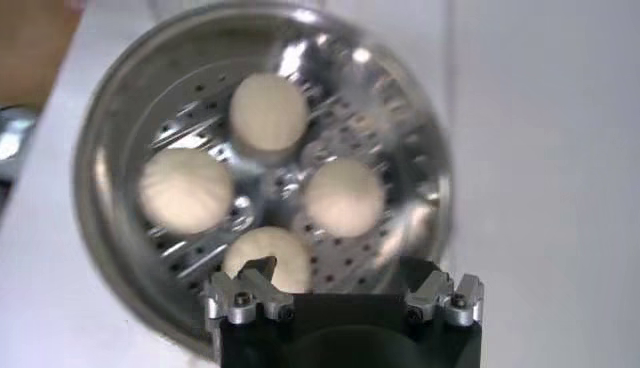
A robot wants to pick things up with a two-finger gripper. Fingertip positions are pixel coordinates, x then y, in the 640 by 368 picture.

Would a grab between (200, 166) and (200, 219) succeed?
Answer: No

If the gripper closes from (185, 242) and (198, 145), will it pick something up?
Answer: Yes

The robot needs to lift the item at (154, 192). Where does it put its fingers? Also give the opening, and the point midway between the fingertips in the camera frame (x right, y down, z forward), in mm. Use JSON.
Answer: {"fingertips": [[187, 243], [195, 145]], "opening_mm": 87, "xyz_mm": [-115, 6, 284]}

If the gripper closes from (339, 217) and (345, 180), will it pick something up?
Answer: No

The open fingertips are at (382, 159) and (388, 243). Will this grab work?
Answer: No

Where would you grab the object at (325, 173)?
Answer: [[315, 161], [368, 237]]

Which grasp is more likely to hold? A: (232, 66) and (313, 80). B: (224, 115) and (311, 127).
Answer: B

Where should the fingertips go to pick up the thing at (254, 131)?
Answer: [[223, 108], [312, 127]]

